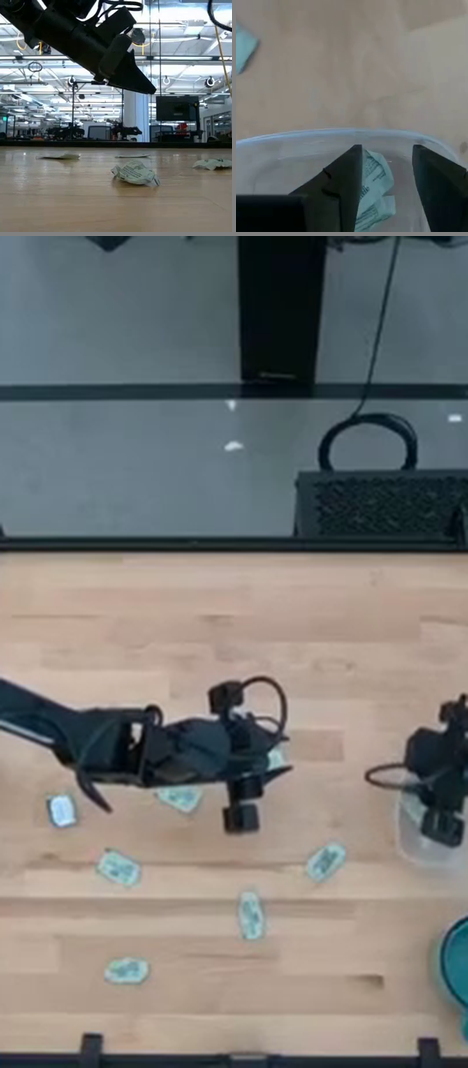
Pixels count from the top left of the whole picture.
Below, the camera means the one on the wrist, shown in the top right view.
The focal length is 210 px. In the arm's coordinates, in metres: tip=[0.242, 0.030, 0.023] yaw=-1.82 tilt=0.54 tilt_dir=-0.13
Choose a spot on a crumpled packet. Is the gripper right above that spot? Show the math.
Crumpled packet: pixel (375, 184)
Going straight down, the gripper lands at: (385, 152)
Gap right in the picture ≈ -0.007 m
Gap up in the picture ≈ -0.018 m
Picture right, in the arm's axes = (cos(yaw), sin(yaw)) = (cos(-1.82), sin(-1.82)) = (-0.247, -0.969)
Picture up, in the arm's axes = (-sin(yaw), cos(yaw)) = (0.969, -0.247)
Move = gap right × picture right + gap up × picture up = -0.007 × (-0.247, -0.969) + (-0.018) × (0.969, -0.247) = (-0.016, 0.011) m
Target = tip + move = (0.242, 0.030) + (-0.016, 0.011) = (0.226, 0.041) m
Distance to move = √((-0.016)² + 0.011²) = 0.019 m
Lined up (within 0.02 m)? 0.019 < 0.02, so yes
